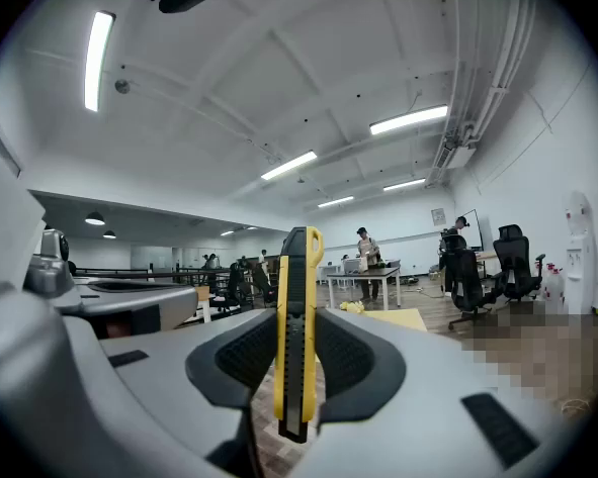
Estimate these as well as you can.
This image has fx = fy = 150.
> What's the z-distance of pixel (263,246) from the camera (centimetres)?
Estimated at 614.7 cm.
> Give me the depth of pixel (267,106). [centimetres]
Approximately 199.9 cm.
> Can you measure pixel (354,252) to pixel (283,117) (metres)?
Roughly 4.673 m.
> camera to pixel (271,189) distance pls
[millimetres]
About 4518 mm.
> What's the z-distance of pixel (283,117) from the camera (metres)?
Around 2.243 m.
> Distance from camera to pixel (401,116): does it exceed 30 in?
Yep.
